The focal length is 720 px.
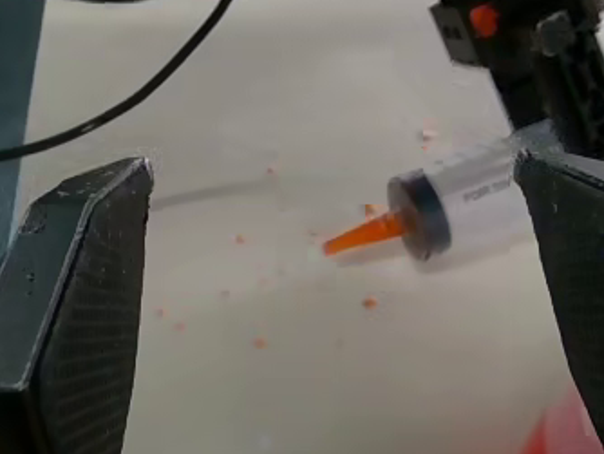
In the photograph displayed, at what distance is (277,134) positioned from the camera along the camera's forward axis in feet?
1.14

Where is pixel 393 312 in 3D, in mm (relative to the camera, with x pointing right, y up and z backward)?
(35, -32, -280)

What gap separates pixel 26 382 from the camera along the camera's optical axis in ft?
0.19

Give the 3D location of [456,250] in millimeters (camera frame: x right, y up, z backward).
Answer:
(62, -9, -297)

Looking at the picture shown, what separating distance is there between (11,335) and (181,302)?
0.22 metres

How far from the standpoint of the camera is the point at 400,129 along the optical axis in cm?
35.6

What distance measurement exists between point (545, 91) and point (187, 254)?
0.15 meters

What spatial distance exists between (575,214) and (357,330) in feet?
0.63

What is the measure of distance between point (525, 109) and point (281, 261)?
111mm

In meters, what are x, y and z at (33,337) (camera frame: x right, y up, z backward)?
(-0.023, -0.009, -0.062)

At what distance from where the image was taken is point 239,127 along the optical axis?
348 millimetres

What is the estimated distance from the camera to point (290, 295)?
0.935 ft

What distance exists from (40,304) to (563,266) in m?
0.06

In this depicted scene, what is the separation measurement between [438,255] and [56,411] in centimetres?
24.5

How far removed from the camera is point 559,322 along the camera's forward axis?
93mm

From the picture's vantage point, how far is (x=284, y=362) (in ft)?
0.87

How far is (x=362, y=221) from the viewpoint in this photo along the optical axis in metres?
0.31

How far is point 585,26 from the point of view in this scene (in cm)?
22.8
